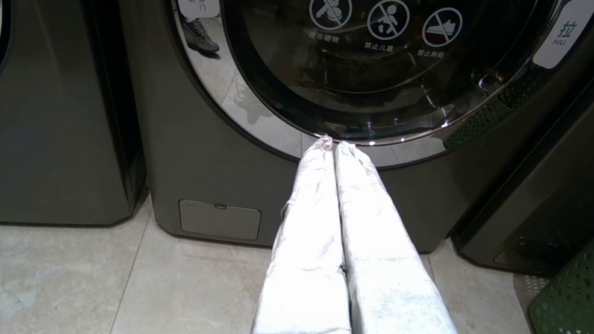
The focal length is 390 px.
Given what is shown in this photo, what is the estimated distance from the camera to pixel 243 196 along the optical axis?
29.30 inches

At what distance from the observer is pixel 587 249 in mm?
712

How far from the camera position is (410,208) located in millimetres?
783

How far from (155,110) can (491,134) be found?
535 millimetres

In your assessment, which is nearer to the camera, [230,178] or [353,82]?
[353,82]

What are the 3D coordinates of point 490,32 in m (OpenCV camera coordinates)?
(0.253, -0.177, 0.526)

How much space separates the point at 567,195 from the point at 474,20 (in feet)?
1.418

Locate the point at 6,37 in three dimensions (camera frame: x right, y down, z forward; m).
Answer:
(-0.376, -0.168, 0.515)

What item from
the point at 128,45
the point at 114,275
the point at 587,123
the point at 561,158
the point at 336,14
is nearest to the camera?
the point at 336,14

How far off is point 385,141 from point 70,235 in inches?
26.39

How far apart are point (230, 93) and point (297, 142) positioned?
131 mm

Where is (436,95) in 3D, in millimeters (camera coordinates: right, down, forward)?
(208, -107, 596)

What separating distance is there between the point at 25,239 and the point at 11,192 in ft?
0.400

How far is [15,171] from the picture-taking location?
69.7 centimetres

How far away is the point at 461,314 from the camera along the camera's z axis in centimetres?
85.2

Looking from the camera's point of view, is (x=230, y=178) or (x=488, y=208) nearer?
(x=230, y=178)

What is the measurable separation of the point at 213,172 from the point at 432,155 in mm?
374

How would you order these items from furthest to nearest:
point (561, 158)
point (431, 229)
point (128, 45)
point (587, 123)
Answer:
point (431, 229), point (561, 158), point (587, 123), point (128, 45)

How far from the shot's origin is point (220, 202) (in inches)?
29.88

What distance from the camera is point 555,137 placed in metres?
0.680

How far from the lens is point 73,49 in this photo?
1.802ft

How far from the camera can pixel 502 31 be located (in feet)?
1.721
